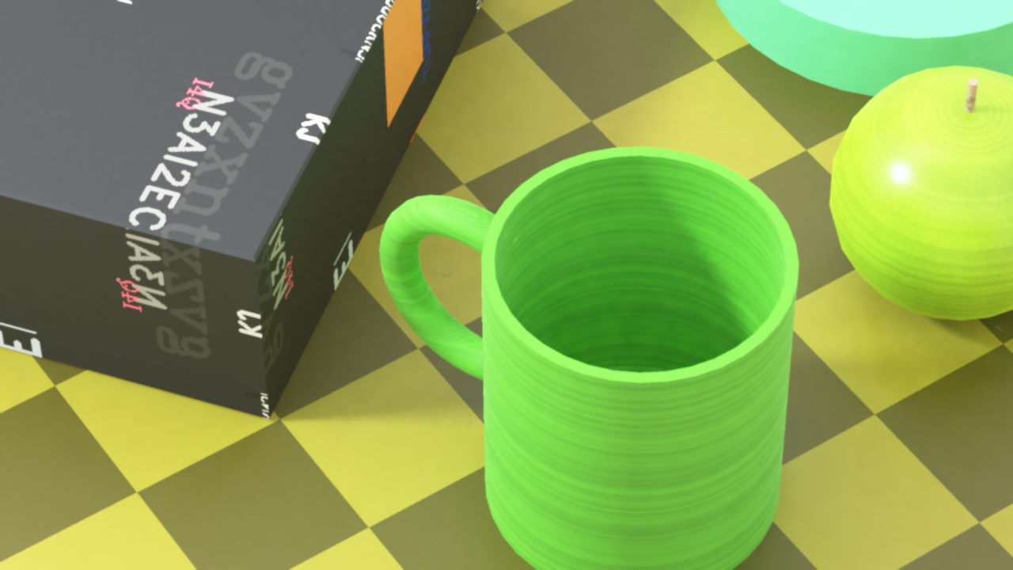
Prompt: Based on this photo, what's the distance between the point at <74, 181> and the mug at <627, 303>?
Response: 0.144 metres

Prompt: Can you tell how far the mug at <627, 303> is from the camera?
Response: 0.904 metres

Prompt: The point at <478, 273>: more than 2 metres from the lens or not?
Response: no

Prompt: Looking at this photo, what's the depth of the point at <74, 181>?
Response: 0.887 metres

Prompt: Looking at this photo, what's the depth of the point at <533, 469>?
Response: 0.855 metres

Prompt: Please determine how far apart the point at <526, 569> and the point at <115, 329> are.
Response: 0.124 metres

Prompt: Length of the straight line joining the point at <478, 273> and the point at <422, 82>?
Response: 0.062 metres

